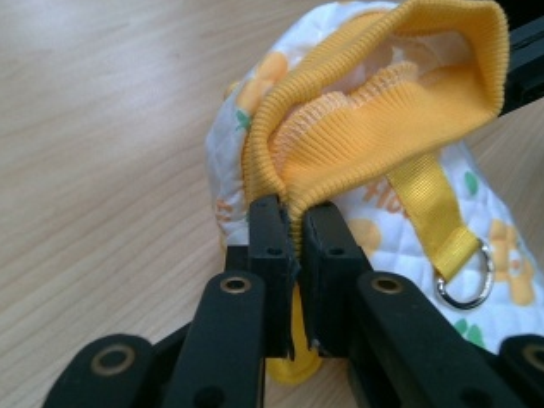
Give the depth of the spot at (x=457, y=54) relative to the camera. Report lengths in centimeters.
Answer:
12.4 cm.
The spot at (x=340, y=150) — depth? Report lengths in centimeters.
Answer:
10.3 cm.
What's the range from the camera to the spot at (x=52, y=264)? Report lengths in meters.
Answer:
0.175 m.
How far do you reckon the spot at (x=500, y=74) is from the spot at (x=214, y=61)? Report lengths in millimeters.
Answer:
232 mm.
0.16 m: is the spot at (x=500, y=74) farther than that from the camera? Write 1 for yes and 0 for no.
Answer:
0
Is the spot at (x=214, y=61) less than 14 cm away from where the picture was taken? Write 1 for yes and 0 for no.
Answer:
0
